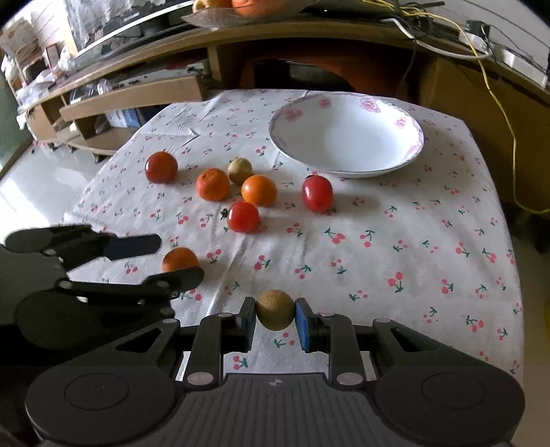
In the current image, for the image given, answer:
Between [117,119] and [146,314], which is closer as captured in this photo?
[146,314]

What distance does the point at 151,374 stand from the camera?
0.052 meters

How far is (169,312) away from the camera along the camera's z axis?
13.2 cm

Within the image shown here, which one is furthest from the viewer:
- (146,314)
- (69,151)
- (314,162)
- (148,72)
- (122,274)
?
(69,151)

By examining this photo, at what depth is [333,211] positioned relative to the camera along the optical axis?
236 millimetres

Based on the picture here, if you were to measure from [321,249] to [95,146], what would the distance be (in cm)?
89.2

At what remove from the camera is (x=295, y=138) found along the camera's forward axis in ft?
0.954

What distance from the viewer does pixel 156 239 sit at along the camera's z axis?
200mm

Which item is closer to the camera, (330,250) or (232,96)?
(330,250)

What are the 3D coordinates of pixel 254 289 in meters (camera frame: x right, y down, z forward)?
(-0.018, 0.038, 0.201)

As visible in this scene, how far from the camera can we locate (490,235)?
0.191 m

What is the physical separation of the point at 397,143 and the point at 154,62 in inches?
23.74

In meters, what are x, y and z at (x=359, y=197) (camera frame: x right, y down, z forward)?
(0.081, -0.043, 0.241)

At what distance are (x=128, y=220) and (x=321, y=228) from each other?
219 millimetres

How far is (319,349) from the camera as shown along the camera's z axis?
0.097m

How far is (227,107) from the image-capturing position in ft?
1.277

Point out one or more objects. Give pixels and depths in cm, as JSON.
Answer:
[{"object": "small tan round fruit", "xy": [275, 309], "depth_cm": 13.1}]

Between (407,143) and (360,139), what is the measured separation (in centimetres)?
6.0
